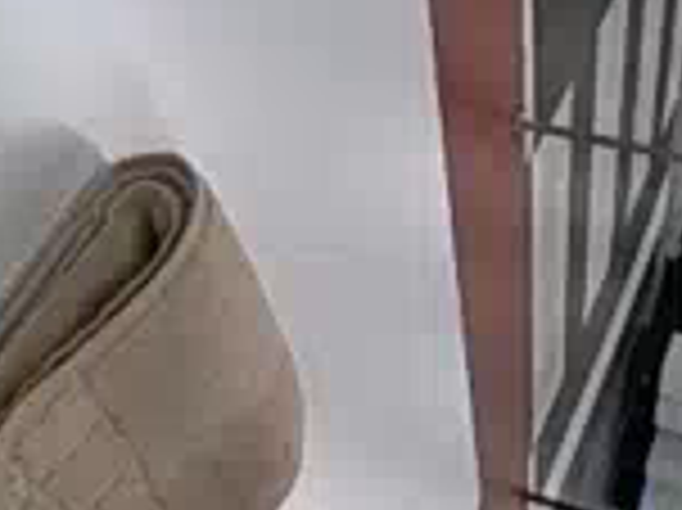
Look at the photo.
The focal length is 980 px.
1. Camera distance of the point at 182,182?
0.34 m.
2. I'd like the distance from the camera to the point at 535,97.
3.81 m.
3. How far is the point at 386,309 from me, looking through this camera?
0.65 m.
